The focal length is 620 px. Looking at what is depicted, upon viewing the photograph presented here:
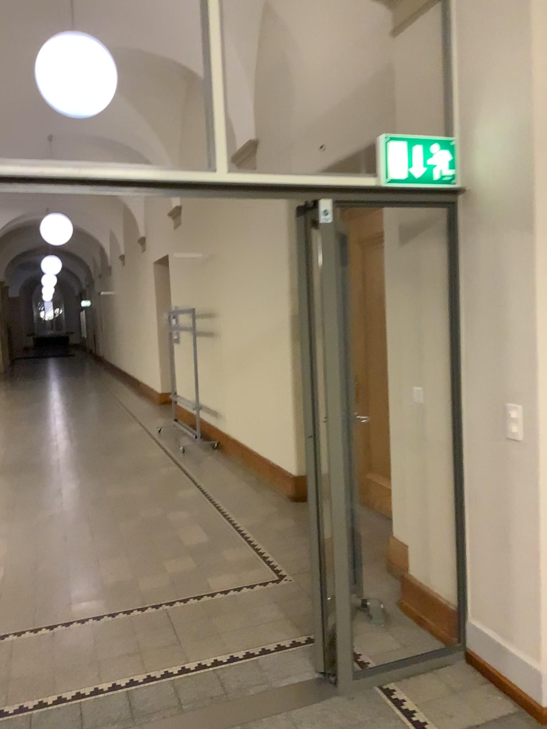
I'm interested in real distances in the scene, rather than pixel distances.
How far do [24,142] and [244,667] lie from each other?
2436mm

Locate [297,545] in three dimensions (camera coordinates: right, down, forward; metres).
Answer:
(0.16, 1.26, 4.31)

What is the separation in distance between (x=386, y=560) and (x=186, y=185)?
1.90m

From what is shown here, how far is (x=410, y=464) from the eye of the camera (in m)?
3.19

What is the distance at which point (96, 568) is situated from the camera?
4080 millimetres

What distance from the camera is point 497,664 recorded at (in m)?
2.69

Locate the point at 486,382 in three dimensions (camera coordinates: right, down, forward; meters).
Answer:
(0.90, 0.08, 2.62)

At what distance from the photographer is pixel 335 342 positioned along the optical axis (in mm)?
2567

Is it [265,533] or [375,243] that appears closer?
[375,243]

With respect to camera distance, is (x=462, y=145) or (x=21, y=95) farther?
(x=462, y=145)

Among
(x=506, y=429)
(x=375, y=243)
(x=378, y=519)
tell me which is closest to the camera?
(x=506, y=429)

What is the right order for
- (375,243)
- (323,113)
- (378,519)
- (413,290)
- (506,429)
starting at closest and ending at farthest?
(506,429) < (378,519) < (413,290) < (375,243) < (323,113)

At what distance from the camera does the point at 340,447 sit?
102 inches

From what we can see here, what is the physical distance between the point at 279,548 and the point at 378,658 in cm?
150

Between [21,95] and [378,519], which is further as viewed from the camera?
[378,519]

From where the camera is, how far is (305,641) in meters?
3.10

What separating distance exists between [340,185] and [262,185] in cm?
33

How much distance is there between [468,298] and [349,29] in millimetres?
2200

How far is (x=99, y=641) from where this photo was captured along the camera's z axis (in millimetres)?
3174

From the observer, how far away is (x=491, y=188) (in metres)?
2.48

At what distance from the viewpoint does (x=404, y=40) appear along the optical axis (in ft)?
9.72

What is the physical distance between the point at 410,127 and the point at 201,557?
297cm

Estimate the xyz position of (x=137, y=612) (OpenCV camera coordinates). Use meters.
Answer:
(-0.76, 1.38, 3.46)
